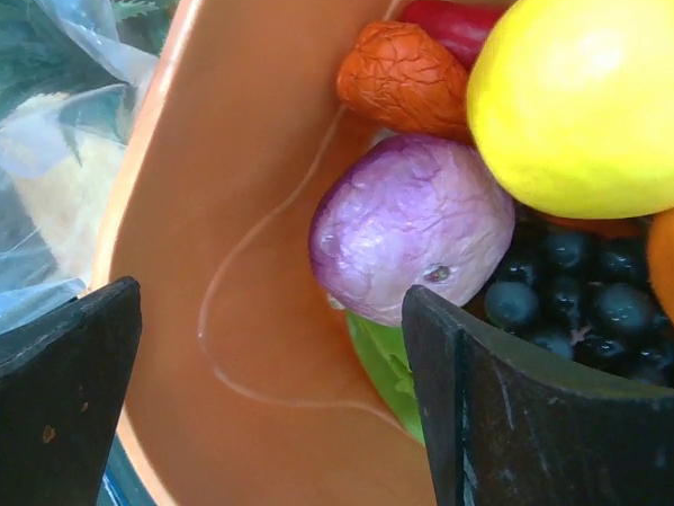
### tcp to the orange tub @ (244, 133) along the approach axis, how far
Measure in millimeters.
47

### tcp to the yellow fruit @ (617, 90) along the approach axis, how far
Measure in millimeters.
22

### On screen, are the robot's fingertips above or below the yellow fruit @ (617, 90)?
Below.

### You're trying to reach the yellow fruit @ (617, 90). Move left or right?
right

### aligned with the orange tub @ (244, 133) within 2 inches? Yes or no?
Yes.

